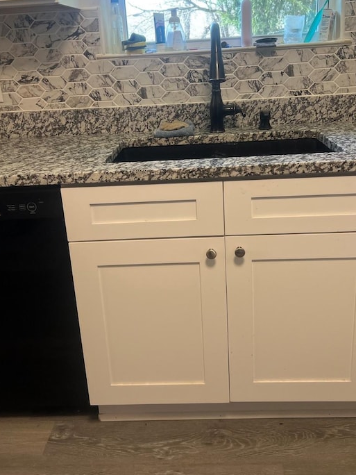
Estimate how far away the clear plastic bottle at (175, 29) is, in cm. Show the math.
Edge pixels: (175, 8), (175, 49)
Real size ≈ 17.1 cm
Size in the image = 49 - 8 = 41 px
Focal length ≈ 420 px
Depth = focal length * real size / size in the image = 420 * 17.1 / 41 = 175.2 cm
